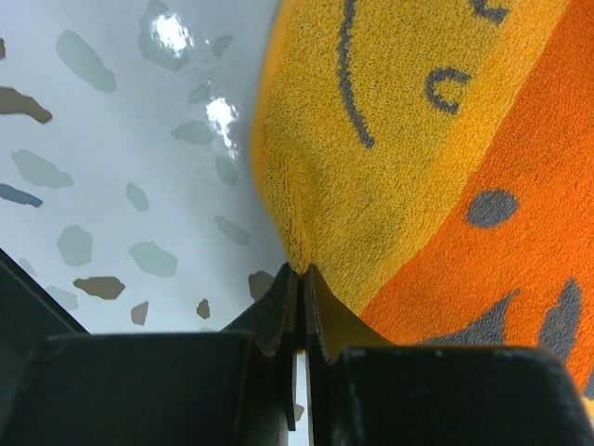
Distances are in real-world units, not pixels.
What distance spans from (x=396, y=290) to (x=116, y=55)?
131mm

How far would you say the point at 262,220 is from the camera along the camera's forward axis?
14.2cm

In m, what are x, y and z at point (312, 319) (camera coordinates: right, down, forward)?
(0.002, 0.022, 0.089)

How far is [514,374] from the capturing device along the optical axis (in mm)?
31

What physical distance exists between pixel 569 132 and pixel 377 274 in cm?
8.4

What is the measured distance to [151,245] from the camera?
14.6 cm

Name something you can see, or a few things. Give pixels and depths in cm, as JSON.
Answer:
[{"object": "orange towel", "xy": [408, 158], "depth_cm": 12.9}]

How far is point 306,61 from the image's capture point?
11.7 cm

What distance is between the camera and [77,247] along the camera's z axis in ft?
0.477

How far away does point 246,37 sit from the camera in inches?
4.55

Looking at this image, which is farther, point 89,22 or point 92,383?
point 89,22

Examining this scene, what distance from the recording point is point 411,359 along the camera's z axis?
32 mm

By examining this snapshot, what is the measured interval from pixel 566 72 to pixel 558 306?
94 mm

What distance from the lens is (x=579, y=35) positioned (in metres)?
0.115

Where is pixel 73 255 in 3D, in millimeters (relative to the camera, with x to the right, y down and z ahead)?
(-94, 11, 147)

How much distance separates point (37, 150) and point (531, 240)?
0.187m

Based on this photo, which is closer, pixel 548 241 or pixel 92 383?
pixel 92 383

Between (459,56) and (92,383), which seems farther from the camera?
(459,56)
